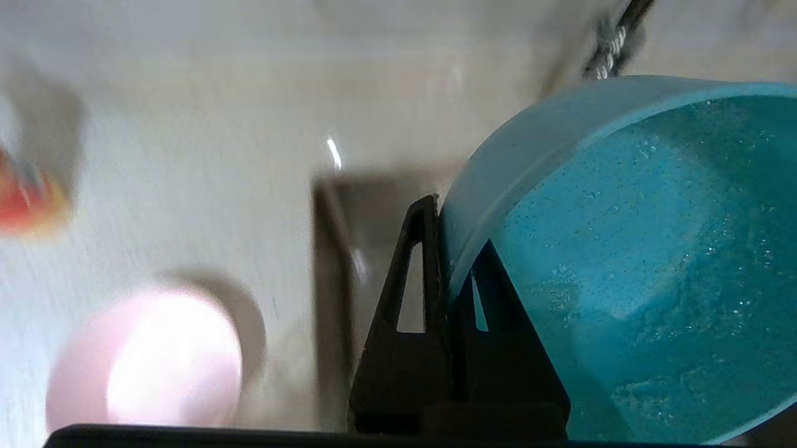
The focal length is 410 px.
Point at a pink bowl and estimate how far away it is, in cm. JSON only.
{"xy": [146, 364], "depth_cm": 32.6}
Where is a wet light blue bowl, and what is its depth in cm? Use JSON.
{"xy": [629, 261], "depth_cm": 16.2}
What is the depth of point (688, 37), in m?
0.418
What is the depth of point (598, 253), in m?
0.162
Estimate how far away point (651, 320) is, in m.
0.162
